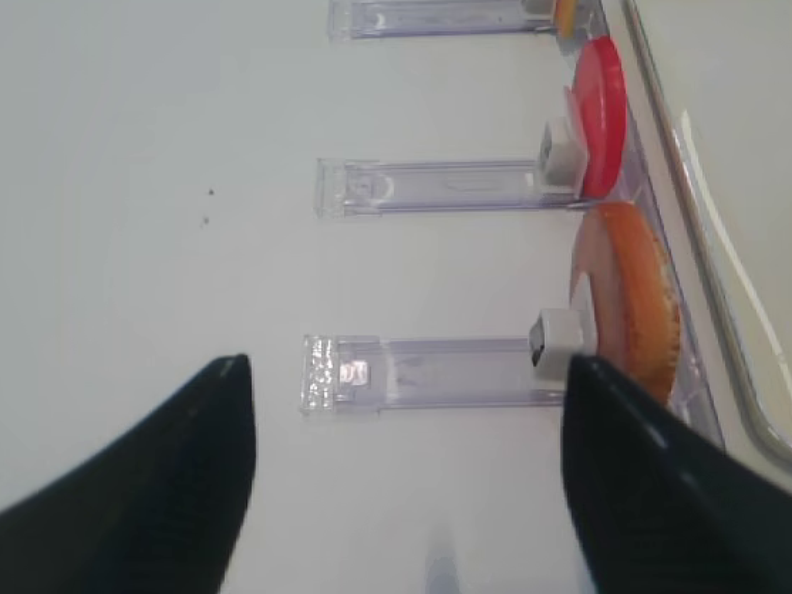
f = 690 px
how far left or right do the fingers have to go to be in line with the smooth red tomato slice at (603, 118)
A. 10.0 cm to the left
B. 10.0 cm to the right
B.
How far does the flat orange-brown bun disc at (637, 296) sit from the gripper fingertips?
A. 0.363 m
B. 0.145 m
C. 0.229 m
B.
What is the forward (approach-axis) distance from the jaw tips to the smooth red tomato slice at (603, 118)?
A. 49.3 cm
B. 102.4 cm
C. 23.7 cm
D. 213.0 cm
C.
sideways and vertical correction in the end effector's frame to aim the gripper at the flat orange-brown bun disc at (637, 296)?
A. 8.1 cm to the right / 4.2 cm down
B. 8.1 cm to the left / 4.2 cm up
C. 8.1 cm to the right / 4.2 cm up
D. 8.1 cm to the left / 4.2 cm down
A.
